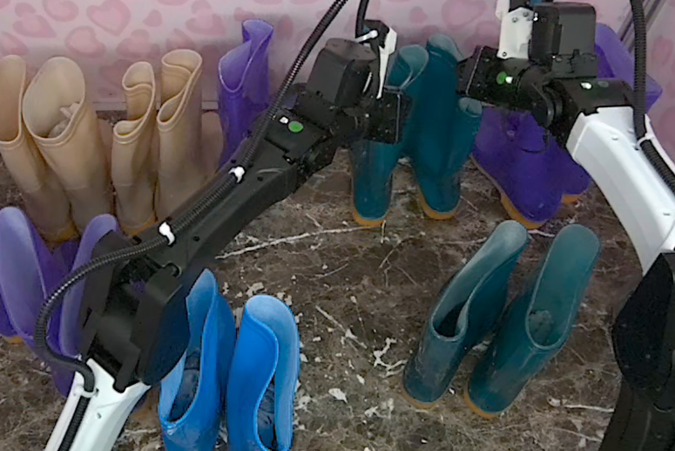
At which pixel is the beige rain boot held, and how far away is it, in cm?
(136, 137), 84.7 cm
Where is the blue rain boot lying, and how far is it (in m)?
(262, 354), 0.656 m
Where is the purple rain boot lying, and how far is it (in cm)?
(244, 71), 89.9 cm
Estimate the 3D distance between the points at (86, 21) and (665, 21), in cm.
96.9
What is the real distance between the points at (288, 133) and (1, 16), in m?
0.68
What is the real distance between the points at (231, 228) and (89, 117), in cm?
35.3
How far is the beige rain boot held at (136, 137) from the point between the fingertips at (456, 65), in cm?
45.4
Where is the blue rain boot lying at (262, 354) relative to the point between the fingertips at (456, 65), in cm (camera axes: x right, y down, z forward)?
-27.7, 32.8, -25.7
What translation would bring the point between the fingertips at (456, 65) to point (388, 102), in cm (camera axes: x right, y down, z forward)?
-12.2, 6.2, -12.0
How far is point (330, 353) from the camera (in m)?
0.93
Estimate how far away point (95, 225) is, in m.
0.75
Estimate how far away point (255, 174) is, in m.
0.64
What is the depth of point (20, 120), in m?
0.85
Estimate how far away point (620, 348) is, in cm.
56.2
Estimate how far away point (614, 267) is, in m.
1.01
